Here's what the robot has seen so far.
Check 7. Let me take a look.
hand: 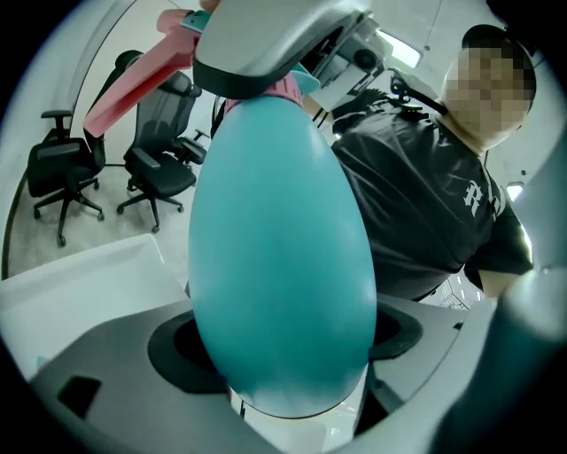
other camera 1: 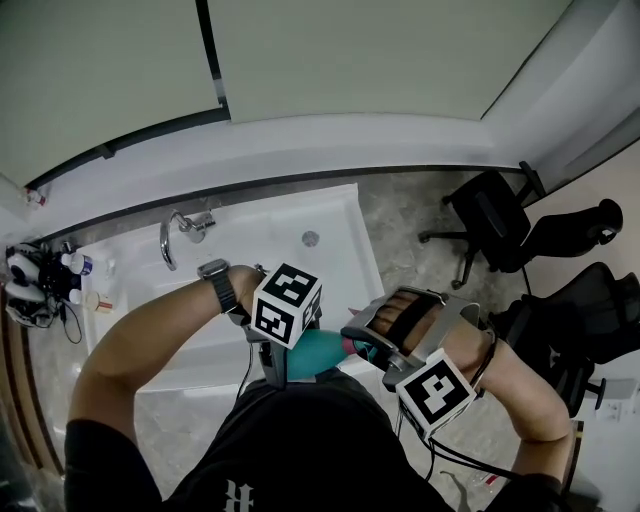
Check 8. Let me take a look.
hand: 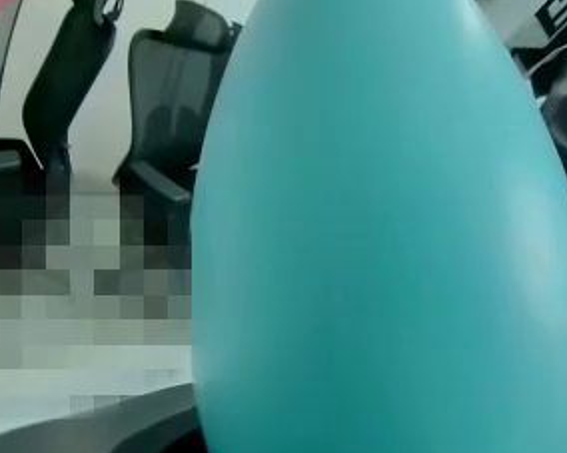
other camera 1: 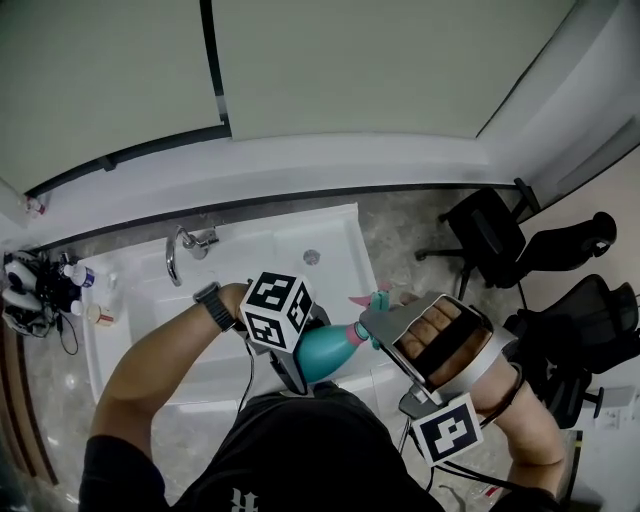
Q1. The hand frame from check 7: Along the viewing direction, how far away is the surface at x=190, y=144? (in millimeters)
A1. 1055 mm

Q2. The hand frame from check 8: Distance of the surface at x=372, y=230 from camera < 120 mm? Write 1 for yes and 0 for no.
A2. 1

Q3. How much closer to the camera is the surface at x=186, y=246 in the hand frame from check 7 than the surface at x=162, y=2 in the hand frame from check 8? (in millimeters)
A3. 477 mm

